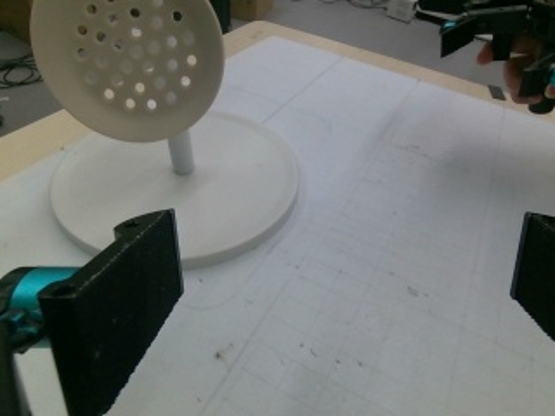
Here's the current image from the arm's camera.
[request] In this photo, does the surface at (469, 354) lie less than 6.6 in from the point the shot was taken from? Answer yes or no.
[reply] no
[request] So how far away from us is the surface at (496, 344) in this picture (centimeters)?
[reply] 24.9 cm
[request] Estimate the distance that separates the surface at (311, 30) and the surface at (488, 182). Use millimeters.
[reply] 2429 mm
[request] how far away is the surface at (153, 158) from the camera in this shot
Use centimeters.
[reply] 35.4 cm
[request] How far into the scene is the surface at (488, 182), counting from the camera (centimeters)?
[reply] 38.1 cm
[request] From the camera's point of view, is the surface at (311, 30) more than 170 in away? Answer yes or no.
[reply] no
